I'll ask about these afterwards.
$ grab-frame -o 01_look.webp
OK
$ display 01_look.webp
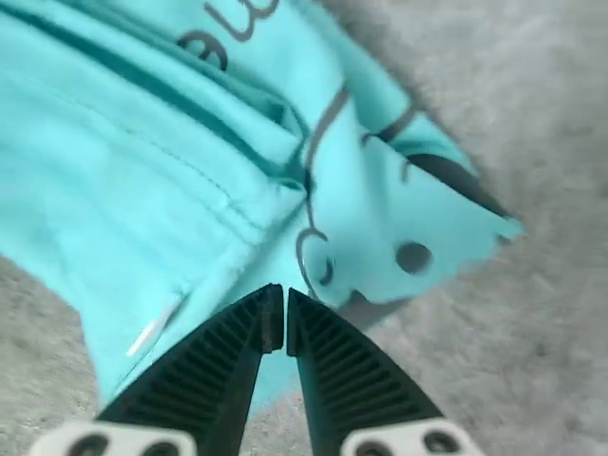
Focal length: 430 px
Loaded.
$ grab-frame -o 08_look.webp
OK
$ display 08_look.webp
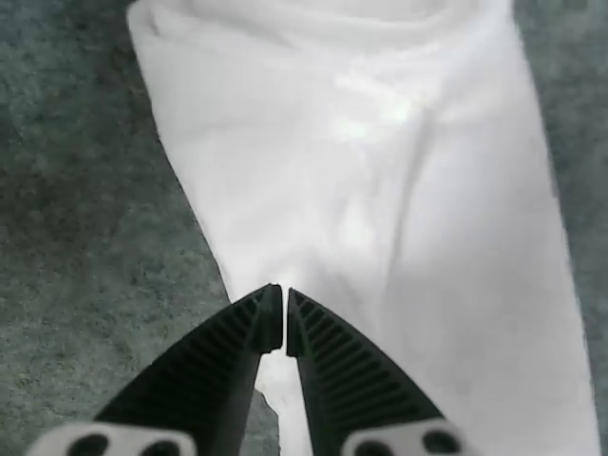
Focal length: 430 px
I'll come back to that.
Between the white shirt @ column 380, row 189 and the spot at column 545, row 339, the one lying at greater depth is the spot at column 545, row 339.
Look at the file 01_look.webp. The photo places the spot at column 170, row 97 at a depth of 128mm.
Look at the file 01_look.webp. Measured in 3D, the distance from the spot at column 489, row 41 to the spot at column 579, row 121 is 40mm.
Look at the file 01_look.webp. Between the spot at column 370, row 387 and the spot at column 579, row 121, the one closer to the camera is the spot at column 370, row 387.
